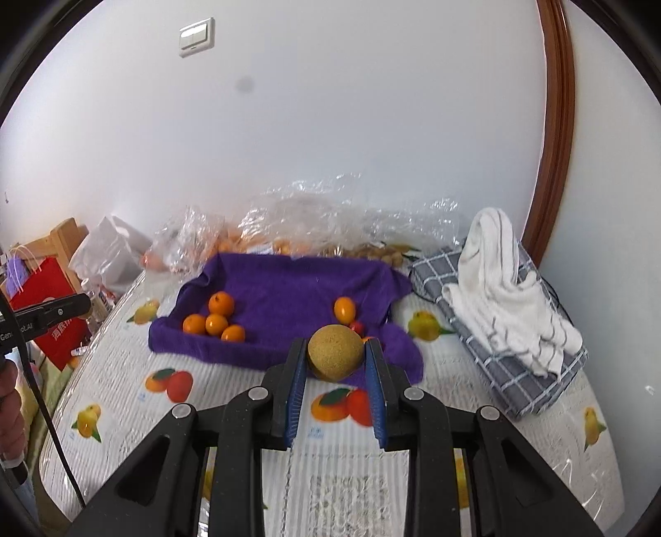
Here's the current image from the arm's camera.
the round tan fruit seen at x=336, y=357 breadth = 0.025 m
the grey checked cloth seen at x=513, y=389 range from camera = 0.237 m
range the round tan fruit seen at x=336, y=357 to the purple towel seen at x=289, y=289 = 0.335 m
